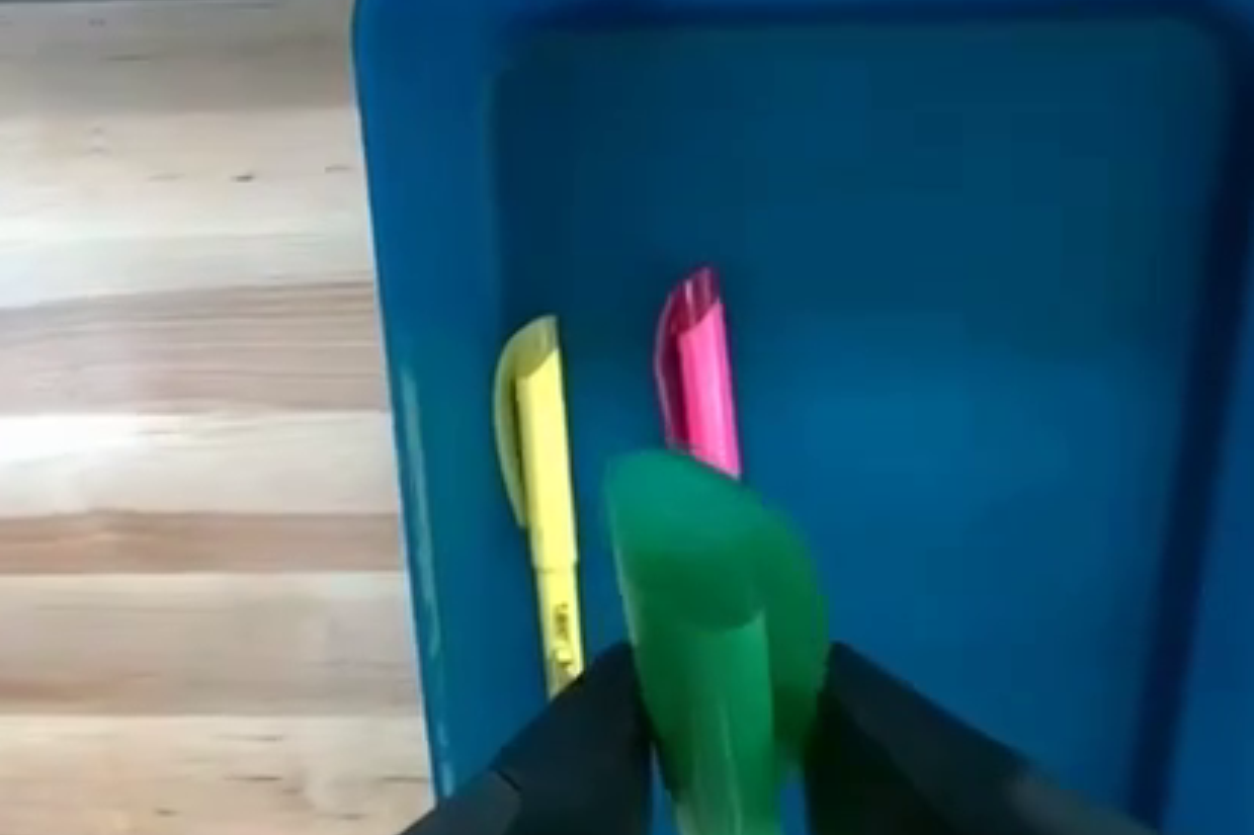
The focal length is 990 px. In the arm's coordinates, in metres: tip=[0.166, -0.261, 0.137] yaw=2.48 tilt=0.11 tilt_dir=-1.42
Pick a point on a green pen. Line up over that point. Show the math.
Green pen: at (721, 693)
Spot straight below the gripper: (734, 678)
Error right in the picture ≈ -0.001 m
Error up in the picture ≈ 0.007 m
Picture right, in the arm's axes = (cos(yaw), sin(yaw)) = (cos(2.48), sin(2.48)) = (-0.789, 0.614)
Picture up, in the arm's axes = (-sin(yaw), cos(yaw)) = (-0.614, -0.789)
Move = error right * picture right + error up * picture up = -0.001 * (-0.789, 0.614) + 0.007 * (-0.614, -0.789) = (-0.004, -0.006) m
New position = tip + move = (0.166, -0.261) + (-0.004, -0.006) = (0.162, -0.267) m
Length of the move = sqrt((-0.004)^2 + (-0.006)^2) = 0.007 m
Lined up before moving (within 0.02 m)? 0.007 < 0.02, so yes
